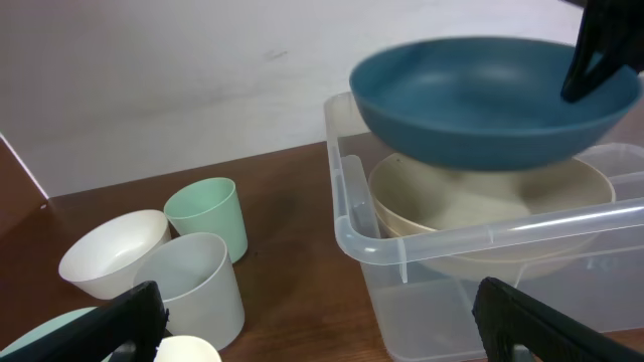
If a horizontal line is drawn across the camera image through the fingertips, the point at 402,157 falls above it.
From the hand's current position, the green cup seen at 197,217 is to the left.
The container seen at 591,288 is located 19.6 centimeters from the end effector's fingertips.
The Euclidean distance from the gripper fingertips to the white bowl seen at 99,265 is 40.9 centimeters.
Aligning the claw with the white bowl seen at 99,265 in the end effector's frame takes 27.3 centimeters to the left and 19.3 centimeters down.
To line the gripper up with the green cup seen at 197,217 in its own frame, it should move 12.1 centimeters to the left and 9.8 centimeters down.
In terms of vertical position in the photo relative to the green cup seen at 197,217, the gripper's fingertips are further down.
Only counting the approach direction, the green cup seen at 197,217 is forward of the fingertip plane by 19.7 centimeters.
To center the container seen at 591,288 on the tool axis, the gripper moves 16.4 centimeters to the right and 7.3 centimeters down.
